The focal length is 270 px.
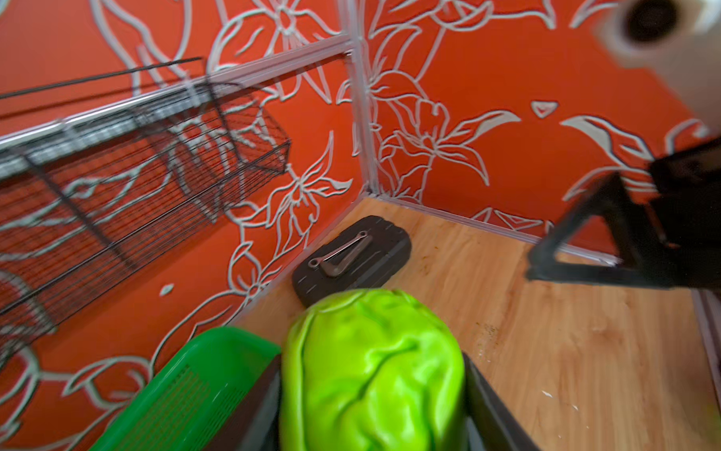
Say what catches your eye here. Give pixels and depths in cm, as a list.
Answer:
- green fruit [370, 373]: 7.6 cm

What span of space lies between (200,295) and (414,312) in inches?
21.67

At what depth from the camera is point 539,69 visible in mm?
473

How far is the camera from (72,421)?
0.42 m

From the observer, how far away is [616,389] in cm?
37.2

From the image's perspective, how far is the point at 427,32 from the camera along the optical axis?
0.55 metres

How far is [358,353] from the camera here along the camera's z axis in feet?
0.26

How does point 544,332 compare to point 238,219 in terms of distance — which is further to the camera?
point 238,219

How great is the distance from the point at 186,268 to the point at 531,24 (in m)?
0.73

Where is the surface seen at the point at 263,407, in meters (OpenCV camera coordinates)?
(-0.026, 0.046, 0.076)

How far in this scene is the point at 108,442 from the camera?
0.35m

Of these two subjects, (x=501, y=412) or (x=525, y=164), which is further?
(x=525, y=164)

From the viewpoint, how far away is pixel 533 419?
0.36m

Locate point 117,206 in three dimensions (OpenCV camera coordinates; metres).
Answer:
(-0.342, -0.026, 0.390)

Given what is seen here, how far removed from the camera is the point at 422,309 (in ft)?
0.30

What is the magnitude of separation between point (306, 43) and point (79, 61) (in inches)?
14.63

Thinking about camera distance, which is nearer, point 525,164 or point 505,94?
point 505,94

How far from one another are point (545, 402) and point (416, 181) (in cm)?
55.1
